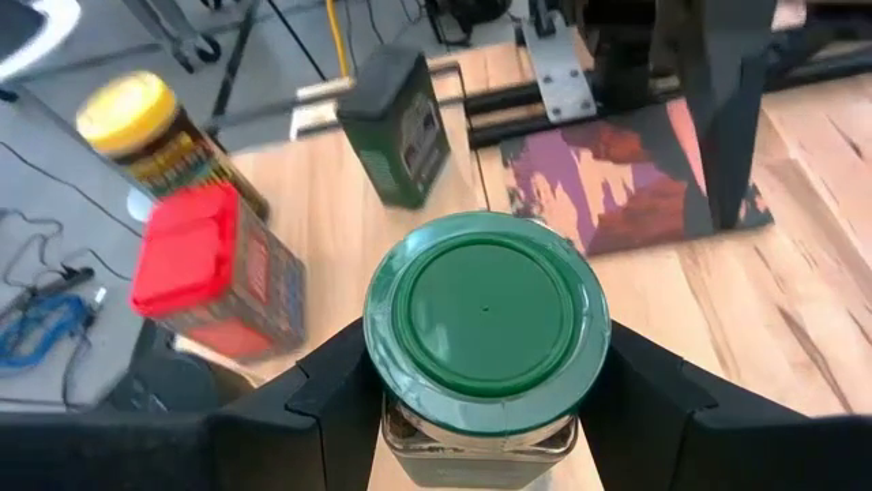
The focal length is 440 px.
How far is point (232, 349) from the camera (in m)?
0.231
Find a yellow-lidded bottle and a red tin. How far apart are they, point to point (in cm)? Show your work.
Yellow-lidded bottle: pixel (150, 137), depth ≈ 22.4 cm
Red tin: pixel (218, 273), depth ≈ 19.0 cm
Gap across the image ≈ 8.6 cm
Depth gap = 22.4 − 19.0 = 3.4 cm
Total distance = √(gap across the image² + depth gap²) = √(8.6² + 3.4²) = 9.2 cm
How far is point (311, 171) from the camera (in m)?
0.325
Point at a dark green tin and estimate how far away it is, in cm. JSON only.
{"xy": [397, 126], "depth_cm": 23.6}
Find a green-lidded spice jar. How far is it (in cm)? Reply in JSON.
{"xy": [487, 321], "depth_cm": 7.7}
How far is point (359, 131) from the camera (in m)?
0.231
